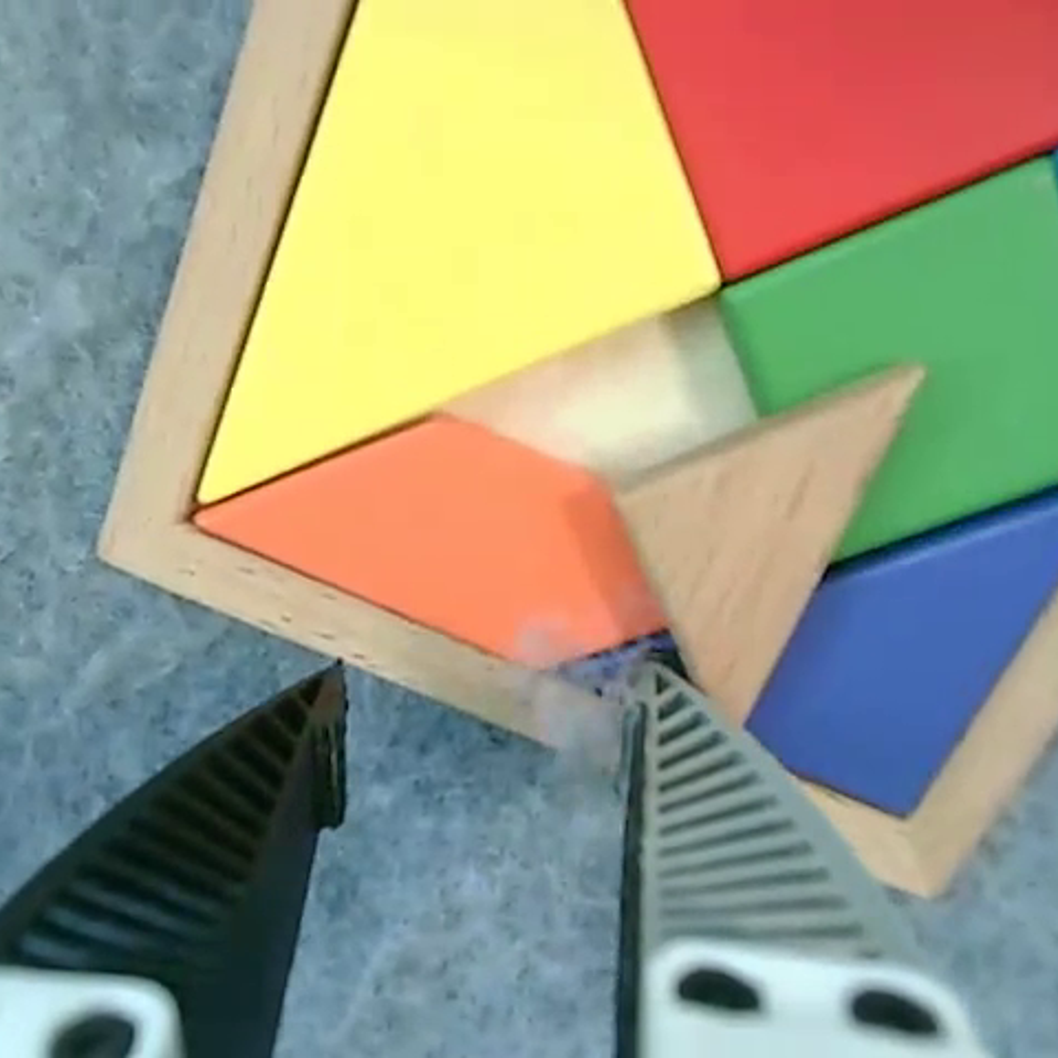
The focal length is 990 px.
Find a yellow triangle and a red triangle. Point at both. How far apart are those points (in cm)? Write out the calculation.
Yellow triangle: pixel (477, 199), depth ≈ 11.4 cm
Red triangle: pixel (871, 102), depth ≈ 10.4 cm
Gap in the image plane ≈ 4.1 cm
Depth gap = 11.4 − 10.4 = 1.0 cm
Straight-line distance = √(gap in the image plane² + depth gap²) = √(4.1² + 1.0²) = 4.2 cm
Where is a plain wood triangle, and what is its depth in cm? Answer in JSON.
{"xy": [761, 519], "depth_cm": 11.7}
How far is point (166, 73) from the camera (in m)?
0.123
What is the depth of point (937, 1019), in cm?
7.1
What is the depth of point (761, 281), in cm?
11.1
